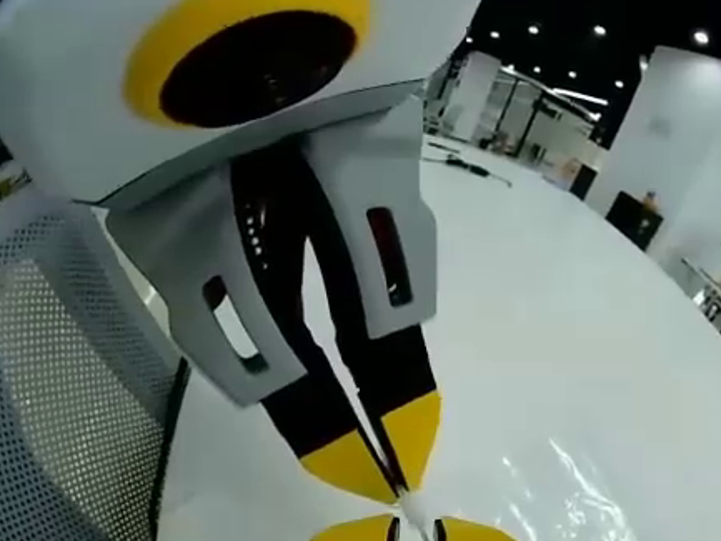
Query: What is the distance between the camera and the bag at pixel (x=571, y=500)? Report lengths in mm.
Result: 177 mm
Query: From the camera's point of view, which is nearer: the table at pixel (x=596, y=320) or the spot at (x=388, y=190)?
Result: the spot at (x=388, y=190)
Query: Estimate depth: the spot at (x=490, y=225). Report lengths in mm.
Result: 594 mm
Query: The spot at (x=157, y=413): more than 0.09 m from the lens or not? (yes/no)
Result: yes
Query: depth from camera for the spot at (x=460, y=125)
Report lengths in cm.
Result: 432 cm
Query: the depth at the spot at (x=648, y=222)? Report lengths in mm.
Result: 1637 mm
